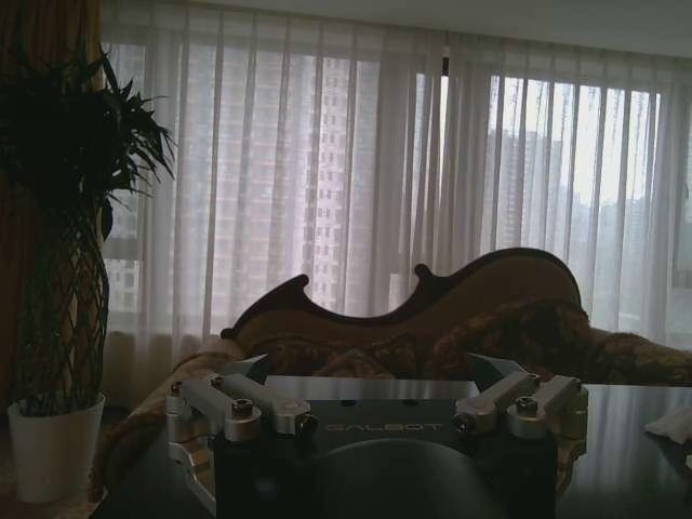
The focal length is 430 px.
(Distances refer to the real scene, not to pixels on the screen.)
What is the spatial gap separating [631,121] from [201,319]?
2919 millimetres

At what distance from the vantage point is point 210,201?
239.7 centimetres

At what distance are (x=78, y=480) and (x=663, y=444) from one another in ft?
6.326

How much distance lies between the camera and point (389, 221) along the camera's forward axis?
8.291 ft

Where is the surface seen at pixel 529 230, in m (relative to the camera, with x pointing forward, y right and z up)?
(2.644, 1.137, 0.217)

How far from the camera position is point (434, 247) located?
8.436ft

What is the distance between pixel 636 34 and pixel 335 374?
2.346 meters

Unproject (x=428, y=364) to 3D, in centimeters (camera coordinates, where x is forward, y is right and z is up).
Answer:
(172.0, 33.1, -40.1)

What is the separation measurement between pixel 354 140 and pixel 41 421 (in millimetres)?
1979

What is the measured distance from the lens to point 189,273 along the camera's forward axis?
2.403 meters

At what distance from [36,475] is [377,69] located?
251.9 centimetres

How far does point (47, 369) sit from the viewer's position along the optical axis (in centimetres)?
163.0

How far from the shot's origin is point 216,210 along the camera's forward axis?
2408mm

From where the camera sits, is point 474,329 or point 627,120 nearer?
point 474,329

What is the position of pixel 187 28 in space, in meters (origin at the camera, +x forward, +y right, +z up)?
(2.357, -0.885, 1.322)

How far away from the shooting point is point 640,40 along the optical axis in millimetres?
2296

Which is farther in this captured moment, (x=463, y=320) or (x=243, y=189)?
(x=243, y=189)

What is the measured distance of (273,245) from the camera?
2.453 m

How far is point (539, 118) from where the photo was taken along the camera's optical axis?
8.631 feet

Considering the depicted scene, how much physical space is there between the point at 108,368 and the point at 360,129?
1.965 meters

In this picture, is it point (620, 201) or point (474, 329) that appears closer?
point (474, 329)
